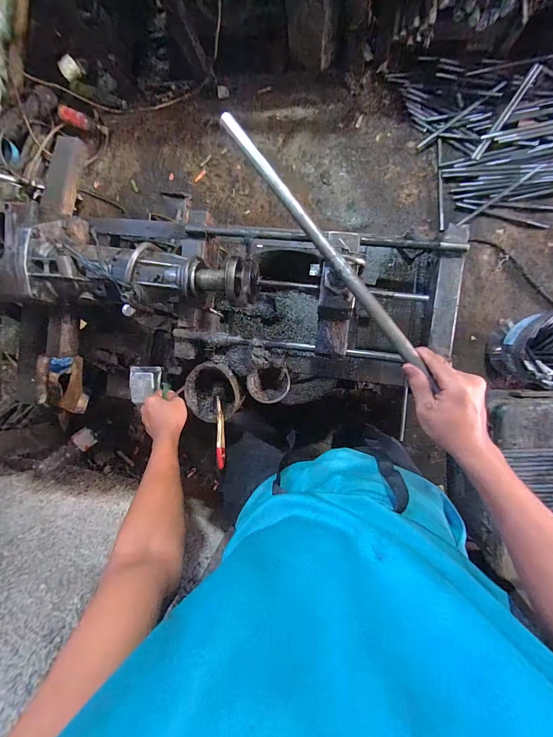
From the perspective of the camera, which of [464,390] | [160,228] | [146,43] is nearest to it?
[464,390]

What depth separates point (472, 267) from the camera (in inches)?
47.61

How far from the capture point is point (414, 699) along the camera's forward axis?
0.621 feet

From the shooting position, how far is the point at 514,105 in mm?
1143

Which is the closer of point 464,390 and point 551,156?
point 464,390

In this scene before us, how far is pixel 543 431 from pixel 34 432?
187.2cm

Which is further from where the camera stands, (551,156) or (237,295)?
(551,156)

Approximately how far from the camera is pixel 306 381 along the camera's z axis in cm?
106.0

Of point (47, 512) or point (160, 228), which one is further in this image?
point (47, 512)

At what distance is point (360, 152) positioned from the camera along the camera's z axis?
4.158ft

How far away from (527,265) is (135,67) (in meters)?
1.75

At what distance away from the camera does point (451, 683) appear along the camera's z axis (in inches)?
7.63

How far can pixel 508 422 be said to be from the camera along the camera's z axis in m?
0.87

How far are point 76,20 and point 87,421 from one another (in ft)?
5.38

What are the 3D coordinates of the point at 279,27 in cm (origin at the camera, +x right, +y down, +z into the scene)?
(0.9, -118.4, 112.8)

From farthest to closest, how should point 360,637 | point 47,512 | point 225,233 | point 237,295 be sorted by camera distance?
point 47,512 > point 225,233 > point 237,295 > point 360,637

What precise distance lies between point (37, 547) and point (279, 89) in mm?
1790

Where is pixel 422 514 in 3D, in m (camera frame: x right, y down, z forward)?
(0.184, 0.185, 0.410)

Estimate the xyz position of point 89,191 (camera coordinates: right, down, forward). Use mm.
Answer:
(-808, -761, 1399)

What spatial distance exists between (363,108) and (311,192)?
1.190 feet

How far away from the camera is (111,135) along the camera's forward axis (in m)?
1.40

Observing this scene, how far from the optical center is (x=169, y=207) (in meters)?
1.18

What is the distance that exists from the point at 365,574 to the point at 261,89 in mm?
1623
